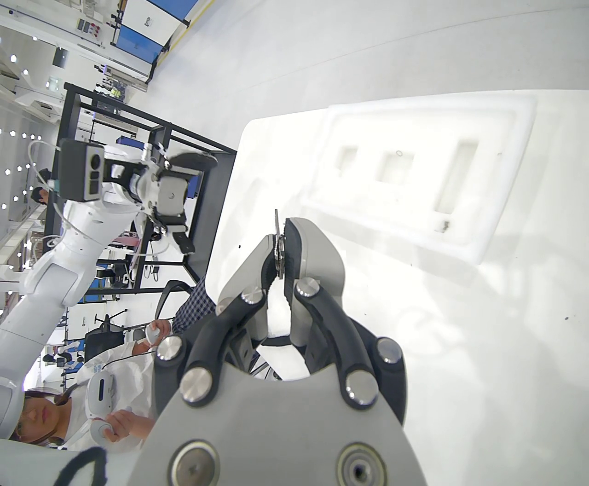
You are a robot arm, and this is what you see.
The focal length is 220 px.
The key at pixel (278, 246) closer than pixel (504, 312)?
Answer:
Yes.
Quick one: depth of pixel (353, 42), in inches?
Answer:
Roughly 46.0in.
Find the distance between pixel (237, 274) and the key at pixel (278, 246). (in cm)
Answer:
Roughly 2.6cm.
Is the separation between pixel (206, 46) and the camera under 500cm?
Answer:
Yes.
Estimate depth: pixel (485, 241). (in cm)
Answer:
Roughly 24.1cm.
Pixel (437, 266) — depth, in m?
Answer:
Roughly 0.306m.
